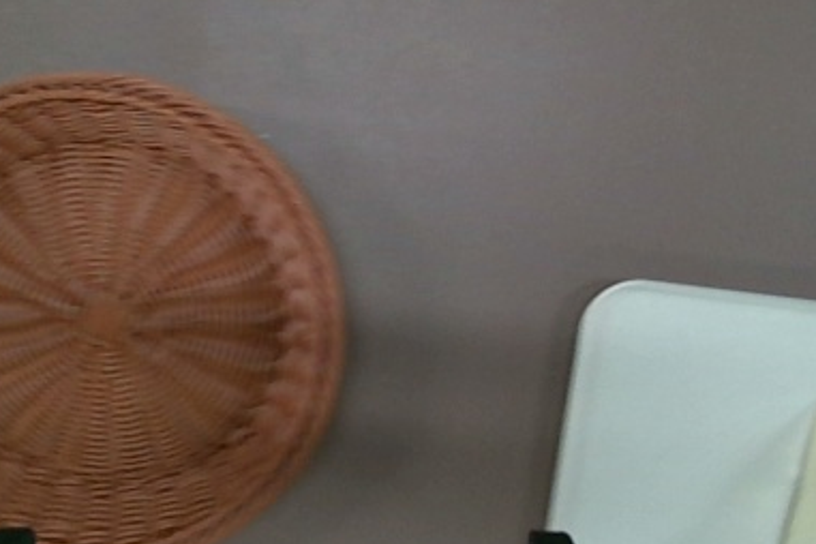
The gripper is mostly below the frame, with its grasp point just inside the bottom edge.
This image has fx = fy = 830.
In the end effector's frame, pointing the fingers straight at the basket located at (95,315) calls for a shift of 15 cm left and 3 cm down.
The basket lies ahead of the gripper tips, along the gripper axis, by 36 cm.
